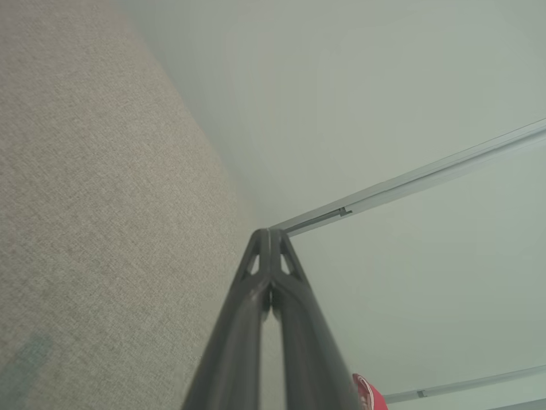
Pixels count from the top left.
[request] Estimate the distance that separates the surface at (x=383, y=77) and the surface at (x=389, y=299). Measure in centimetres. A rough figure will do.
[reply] 71 cm.
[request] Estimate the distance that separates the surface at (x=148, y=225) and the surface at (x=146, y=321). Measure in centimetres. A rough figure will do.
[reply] 8 cm.
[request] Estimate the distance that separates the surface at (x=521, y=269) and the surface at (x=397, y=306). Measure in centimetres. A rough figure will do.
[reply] 38 cm.
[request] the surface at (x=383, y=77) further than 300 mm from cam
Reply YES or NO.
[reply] YES.
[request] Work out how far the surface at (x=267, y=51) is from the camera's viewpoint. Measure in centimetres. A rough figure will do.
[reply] 61 cm.
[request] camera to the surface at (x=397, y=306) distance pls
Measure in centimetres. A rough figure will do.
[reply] 95 cm.
